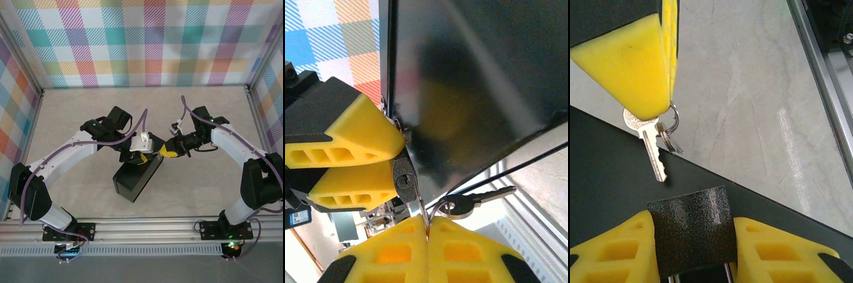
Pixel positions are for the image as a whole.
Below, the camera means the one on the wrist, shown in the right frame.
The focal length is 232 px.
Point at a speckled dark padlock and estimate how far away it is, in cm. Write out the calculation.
Pixel: (690, 218)
Endpoints: (684, 195), (700, 266)
Span in the image = sqrt((700 - 684)^2 + (266 - 195)^2) = 73 px
True span: about 2.5 cm
Depth = focal length * true span / span in the image = 232 * 2.5 / 73 = 7.9 cm
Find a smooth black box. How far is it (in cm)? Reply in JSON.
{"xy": [570, 189], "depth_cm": 11.0}
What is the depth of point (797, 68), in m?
0.321
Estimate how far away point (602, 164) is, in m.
0.114
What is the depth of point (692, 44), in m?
0.345
